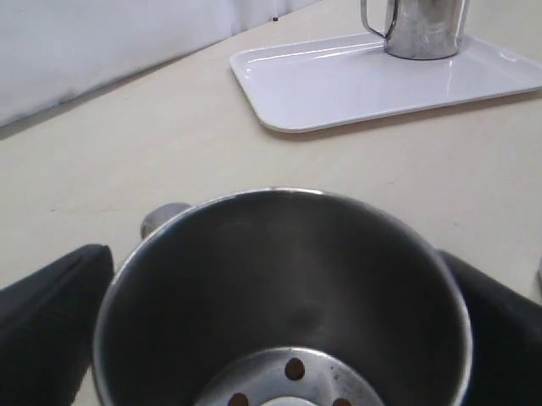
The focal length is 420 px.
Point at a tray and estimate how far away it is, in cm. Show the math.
Location: (315, 85)
Edges: (247, 95), (518, 55)
Apparent span = √((518 − 247)² + (95 − 55)²) = 274 px
Real span ≈ 26.4 cm
Depth = focal length × real span / apparent span = 420 × 26.4 / 274 = 40.5 cm
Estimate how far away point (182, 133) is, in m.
0.335
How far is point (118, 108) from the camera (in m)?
0.383
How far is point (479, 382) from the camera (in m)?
0.088
